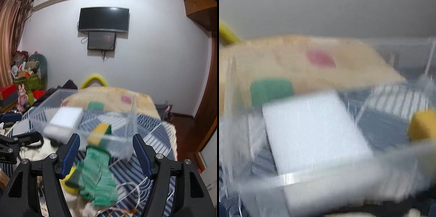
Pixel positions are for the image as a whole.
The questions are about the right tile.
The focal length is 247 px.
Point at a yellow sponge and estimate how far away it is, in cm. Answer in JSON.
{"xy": [428, 125], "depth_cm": 22.2}
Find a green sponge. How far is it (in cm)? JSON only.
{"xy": [270, 91], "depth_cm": 26.5}
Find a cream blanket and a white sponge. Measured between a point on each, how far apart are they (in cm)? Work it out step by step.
Cream blanket: pixel (288, 63), depth ≈ 25.1 cm
White sponge: pixel (312, 131), depth ≈ 21.3 cm
Gap across the image ≈ 7.8 cm
Depth gap = 25.1 − 21.3 = 3.8 cm
Total distance = √(gap across the image² + depth gap²) = √(7.8² + 3.8²) = 8.7 cm
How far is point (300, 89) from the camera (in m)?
0.27
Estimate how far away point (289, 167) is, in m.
0.19
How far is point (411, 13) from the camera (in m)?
1.75
